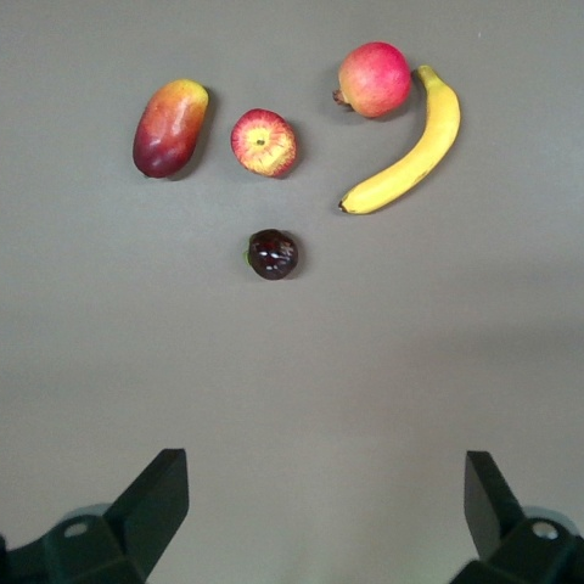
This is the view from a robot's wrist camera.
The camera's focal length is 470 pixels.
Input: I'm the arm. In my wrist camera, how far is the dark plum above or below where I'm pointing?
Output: up: 0.077 m
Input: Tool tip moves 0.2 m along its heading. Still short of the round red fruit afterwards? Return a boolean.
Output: true
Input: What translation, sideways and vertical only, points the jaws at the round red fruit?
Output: right: 0.031 m, up: 0.262 m
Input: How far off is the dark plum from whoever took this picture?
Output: 0.546 m
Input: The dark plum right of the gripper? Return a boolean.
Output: false
